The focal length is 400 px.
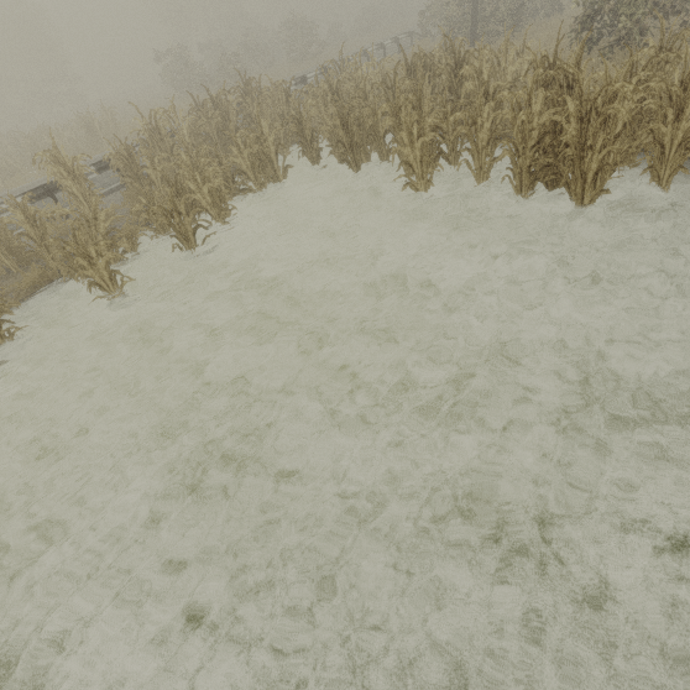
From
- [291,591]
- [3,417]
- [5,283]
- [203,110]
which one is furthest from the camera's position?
[203,110]

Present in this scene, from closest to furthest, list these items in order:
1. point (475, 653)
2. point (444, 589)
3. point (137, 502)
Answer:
point (475, 653) → point (444, 589) → point (137, 502)

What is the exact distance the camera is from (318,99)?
34.8 ft

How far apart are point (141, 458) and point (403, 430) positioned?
307 cm

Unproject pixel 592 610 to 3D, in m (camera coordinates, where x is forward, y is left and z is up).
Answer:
(2.77, -1.69, -1.80)

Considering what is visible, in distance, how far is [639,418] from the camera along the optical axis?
361 centimetres

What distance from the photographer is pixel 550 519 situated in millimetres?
3240

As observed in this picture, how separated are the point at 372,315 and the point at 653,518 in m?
3.71

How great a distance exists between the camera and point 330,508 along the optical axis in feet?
12.2

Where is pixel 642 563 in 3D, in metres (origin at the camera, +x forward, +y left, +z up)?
(2.89, -2.12, -1.55)

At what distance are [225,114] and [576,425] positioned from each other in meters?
12.3

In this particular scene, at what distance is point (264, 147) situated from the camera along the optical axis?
9.24 metres

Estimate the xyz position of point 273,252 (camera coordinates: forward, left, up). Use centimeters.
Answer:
(800, 145, 189)

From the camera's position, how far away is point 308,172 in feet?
35.5

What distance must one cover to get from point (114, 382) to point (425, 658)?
5.32 meters

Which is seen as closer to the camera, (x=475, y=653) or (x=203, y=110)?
(x=475, y=653)

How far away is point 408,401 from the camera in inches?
175

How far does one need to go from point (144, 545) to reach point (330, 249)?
5450 millimetres

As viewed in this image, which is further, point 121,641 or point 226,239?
point 226,239

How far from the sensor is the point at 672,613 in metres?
2.67

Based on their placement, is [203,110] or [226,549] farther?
[203,110]
